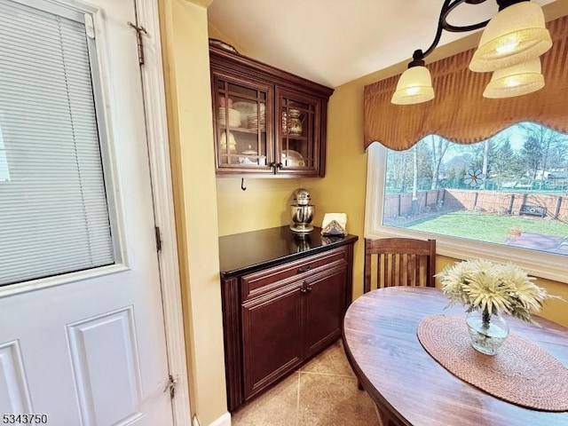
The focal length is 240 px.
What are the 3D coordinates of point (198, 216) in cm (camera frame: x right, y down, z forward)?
(-40, 2, 110)

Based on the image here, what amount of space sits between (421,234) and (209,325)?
1.55 meters

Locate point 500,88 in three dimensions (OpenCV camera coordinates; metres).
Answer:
(0.81, -0.46, 0.89)

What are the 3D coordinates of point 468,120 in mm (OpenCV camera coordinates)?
(1047, -527, 1354)

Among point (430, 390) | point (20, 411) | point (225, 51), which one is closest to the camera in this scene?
point (430, 390)

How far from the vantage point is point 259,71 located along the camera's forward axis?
5.02 ft

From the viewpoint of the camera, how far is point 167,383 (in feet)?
3.93

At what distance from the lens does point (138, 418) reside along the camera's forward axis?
1.13m

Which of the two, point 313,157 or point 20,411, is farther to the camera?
point 313,157

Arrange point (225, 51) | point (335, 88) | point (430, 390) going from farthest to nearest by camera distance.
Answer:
point (335, 88)
point (225, 51)
point (430, 390)

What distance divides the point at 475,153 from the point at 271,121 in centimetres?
133

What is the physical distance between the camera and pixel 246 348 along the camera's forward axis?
136 centimetres

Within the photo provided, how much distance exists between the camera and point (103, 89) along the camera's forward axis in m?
0.92

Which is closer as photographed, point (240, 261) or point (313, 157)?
point (240, 261)

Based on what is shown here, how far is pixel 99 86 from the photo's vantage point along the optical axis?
0.92 meters

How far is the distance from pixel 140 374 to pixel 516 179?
2.23 meters

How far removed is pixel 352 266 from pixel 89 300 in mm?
1741

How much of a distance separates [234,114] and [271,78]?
0.38 metres

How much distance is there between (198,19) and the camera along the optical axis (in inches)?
39.4

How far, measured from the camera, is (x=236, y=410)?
1458 mm

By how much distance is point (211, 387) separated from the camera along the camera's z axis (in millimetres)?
1249

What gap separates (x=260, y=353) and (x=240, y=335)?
219 mm
